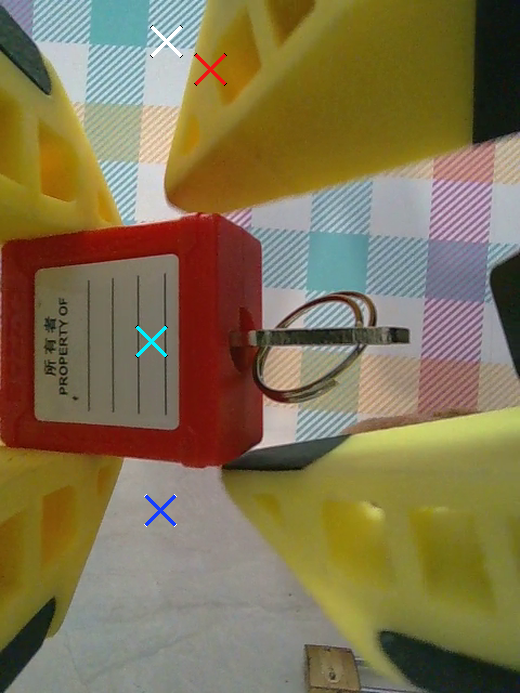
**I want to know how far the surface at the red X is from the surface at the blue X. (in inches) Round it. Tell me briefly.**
It's about 17 inches.

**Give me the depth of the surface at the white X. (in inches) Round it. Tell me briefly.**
The depth is 25 inches.

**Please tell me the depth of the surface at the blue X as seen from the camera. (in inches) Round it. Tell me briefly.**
17 inches or so.

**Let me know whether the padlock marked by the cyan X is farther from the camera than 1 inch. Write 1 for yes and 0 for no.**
1

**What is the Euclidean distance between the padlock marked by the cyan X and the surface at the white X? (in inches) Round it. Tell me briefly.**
29 inches

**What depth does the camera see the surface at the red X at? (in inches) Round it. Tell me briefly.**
Roughly 3 inches from the viewpoint.

